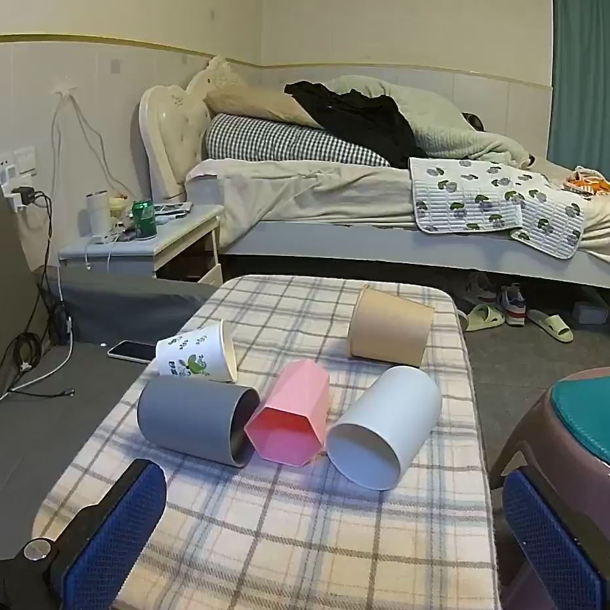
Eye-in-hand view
Trimming the picture from its left side, which would disappear sooner: the white cup at (x=203, y=352) or the tan cup at (x=389, y=328)?
A: the white cup
B: the tan cup
Answer:
A
Does the right half of the photo contain less or more of the white cup at (x=203, y=352) than the left half?
A: more
B: less
Answer:
B
